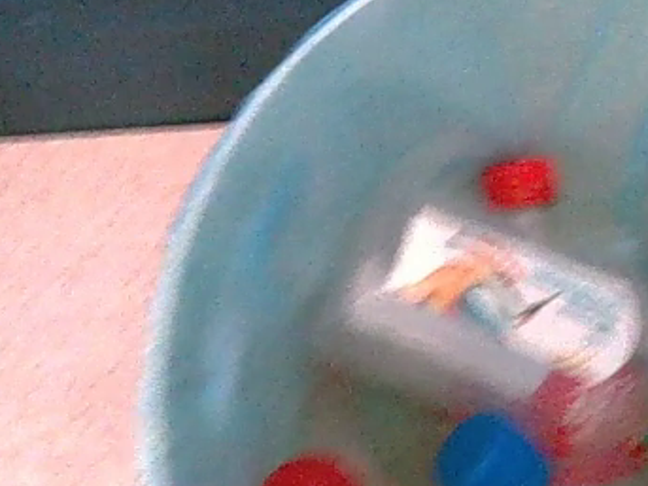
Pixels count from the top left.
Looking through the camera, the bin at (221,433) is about 200 mm away.
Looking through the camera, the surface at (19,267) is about 528 mm away.
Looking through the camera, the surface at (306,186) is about 230 mm away.
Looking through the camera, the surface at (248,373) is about 223 mm away.
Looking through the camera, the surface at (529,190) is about 292 mm away.
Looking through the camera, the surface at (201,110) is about 550 mm away.
